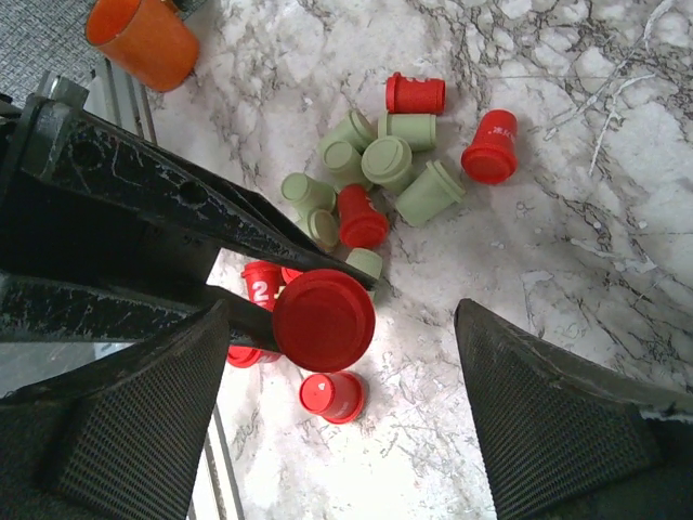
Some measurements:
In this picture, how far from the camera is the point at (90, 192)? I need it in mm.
123 millimetres

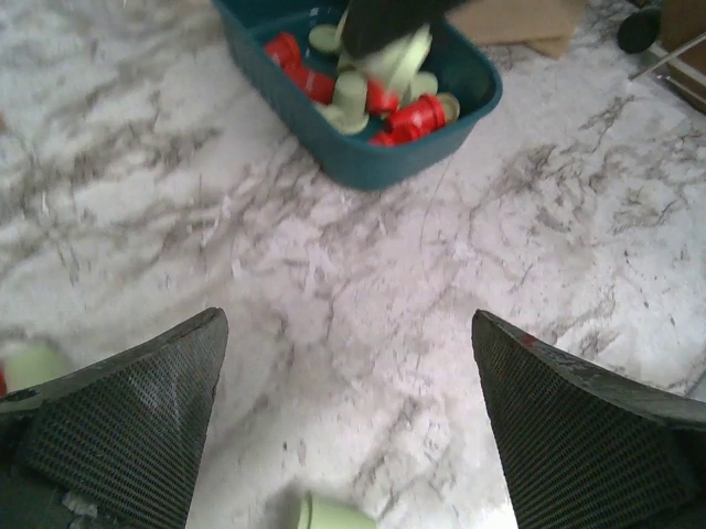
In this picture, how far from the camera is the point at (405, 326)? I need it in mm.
303 millimetres

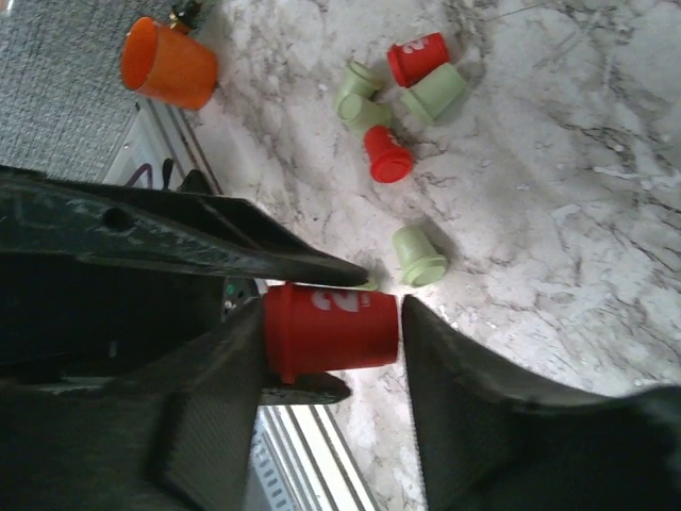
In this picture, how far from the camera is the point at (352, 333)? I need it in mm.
132 millimetres

